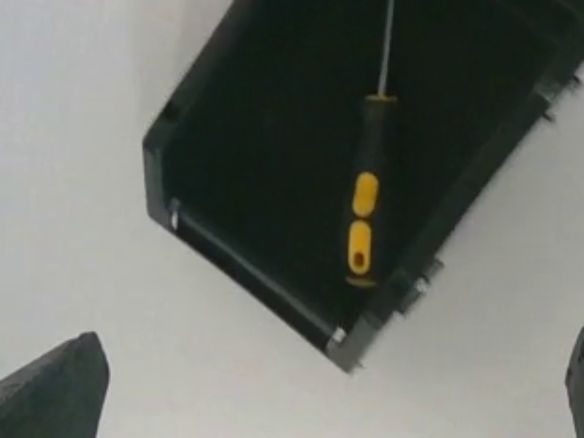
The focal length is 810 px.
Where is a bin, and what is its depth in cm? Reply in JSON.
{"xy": [266, 131], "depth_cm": 35.8}
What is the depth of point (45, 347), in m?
0.425
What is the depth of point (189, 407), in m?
0.411
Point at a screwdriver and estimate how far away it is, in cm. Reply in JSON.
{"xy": [365, 197], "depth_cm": 34.0}
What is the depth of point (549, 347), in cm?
36.7
